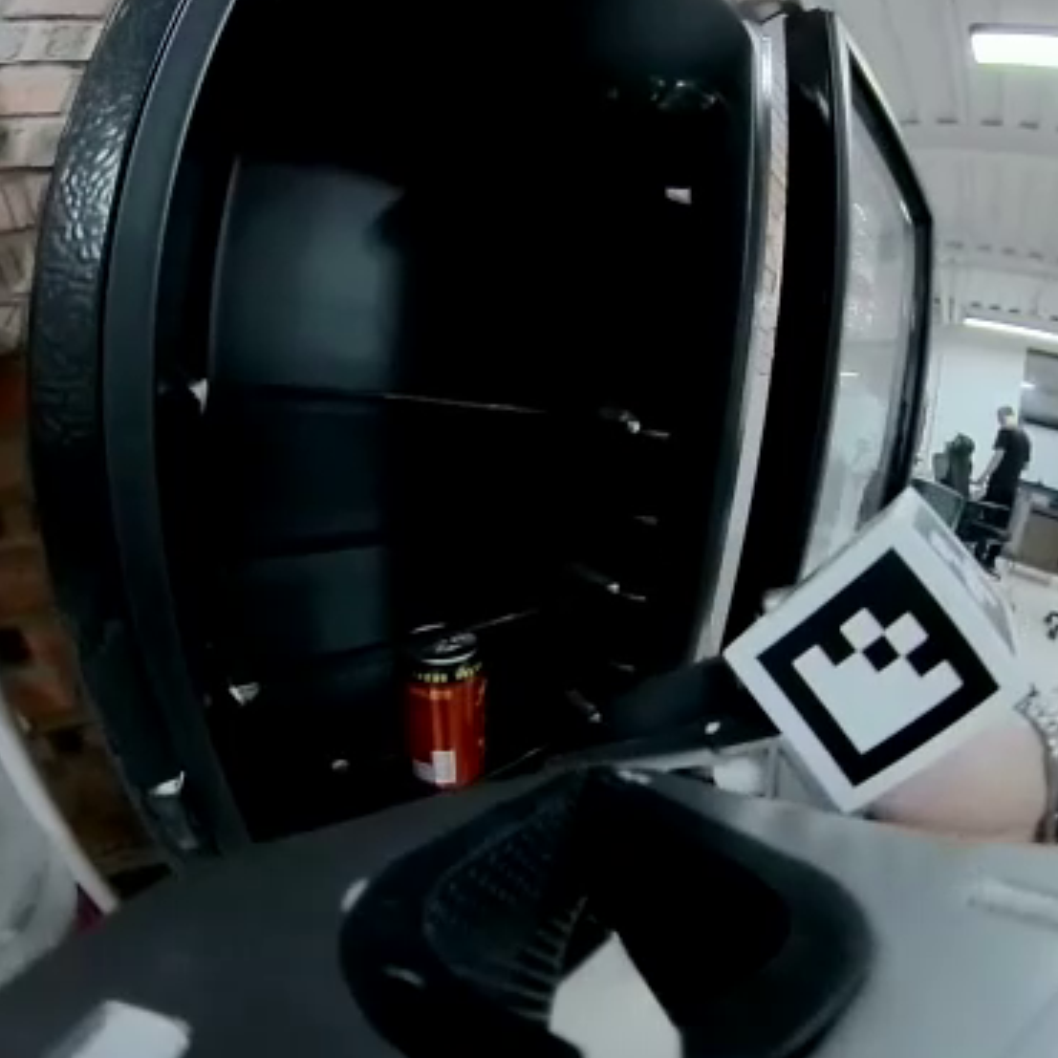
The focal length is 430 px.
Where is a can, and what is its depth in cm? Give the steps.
Pixel: (448, 709)
Endpoints: (405, 711), (485, 711)
Apparent size = 485 − 405 = 80 px
Physical size ≈ 5.8 cm
Distance = focal length × physical size ÷ apparent size = 430 × 5.8 ÷ 80 = 31.2 cm
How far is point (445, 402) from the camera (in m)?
0.460
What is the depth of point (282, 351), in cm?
33.4
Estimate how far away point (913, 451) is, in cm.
48.4
